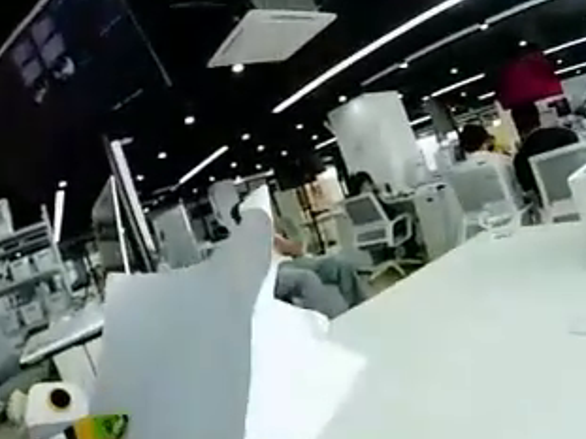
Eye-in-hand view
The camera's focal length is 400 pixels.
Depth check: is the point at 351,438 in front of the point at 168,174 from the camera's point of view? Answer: yes
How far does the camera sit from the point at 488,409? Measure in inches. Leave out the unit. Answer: 11.9
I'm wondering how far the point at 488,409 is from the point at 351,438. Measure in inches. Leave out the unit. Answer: 5.3
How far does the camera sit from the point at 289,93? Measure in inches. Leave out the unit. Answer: 202.2
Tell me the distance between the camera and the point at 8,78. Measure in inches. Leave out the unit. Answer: 28.4
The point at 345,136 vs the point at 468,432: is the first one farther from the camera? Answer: yes
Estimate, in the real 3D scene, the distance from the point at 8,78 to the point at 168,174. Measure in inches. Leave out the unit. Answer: 171.9
